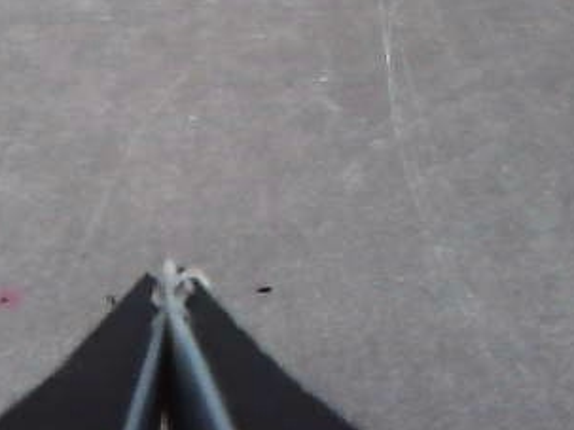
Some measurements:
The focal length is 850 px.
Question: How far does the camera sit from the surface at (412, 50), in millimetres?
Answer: 430

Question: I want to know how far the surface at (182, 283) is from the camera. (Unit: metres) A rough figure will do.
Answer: 0.13

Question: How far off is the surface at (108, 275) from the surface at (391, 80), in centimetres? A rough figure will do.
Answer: 18

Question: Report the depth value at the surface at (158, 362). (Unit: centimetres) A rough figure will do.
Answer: 11

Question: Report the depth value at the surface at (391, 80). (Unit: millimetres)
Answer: 407

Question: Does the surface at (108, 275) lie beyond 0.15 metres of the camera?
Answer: Yes.

